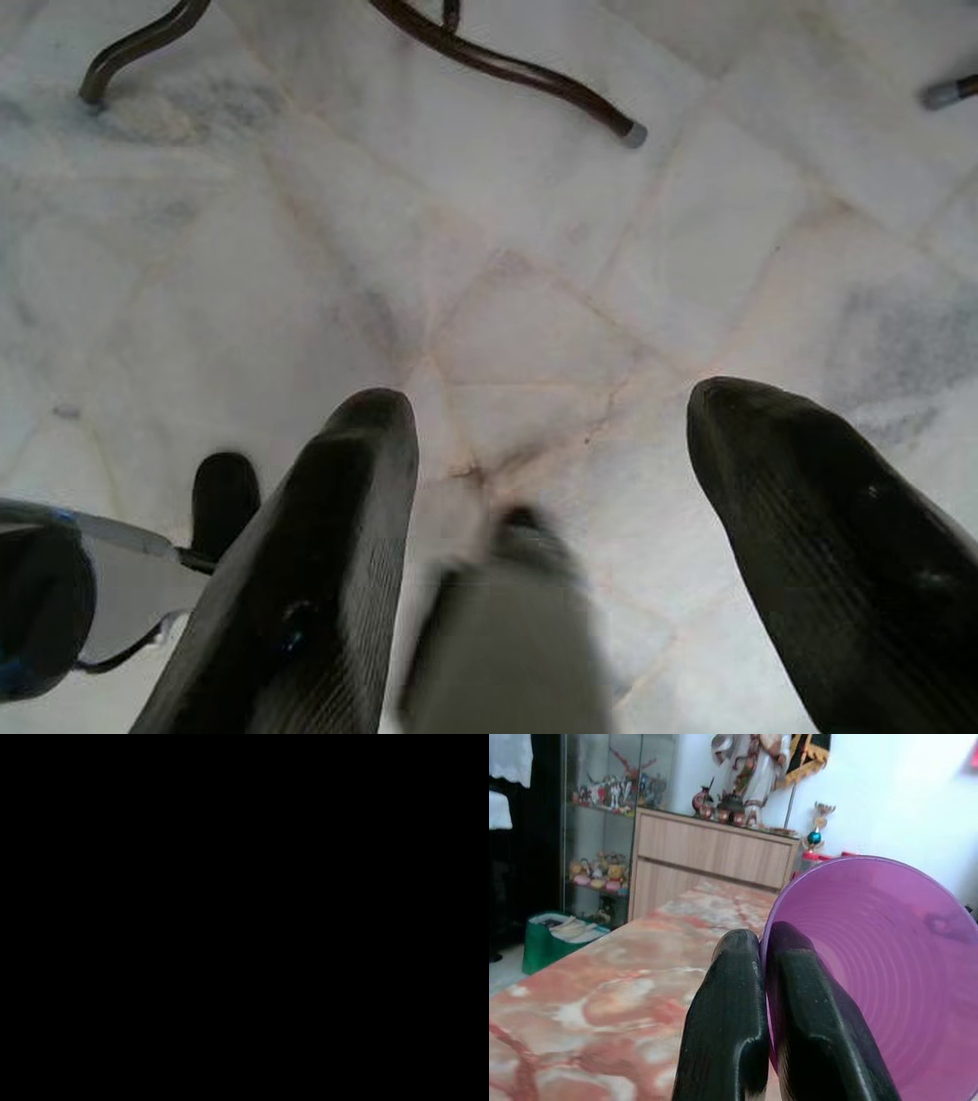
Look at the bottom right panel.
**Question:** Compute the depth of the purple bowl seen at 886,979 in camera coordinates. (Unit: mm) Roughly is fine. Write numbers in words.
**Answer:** One hundred thirty-one millimetres

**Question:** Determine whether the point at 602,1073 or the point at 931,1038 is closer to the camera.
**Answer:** The point at 931,1038

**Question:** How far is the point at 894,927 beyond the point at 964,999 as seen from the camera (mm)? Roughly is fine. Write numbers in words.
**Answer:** Twenty-one millimetres

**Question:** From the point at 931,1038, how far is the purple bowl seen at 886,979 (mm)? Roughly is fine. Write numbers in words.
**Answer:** Twenty-eight millimetres

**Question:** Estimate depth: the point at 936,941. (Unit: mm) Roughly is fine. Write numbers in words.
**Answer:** One hundred twenty millimetres

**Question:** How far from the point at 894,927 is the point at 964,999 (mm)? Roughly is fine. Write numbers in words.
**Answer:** Thirty-five millimetres

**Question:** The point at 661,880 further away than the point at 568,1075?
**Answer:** Yes

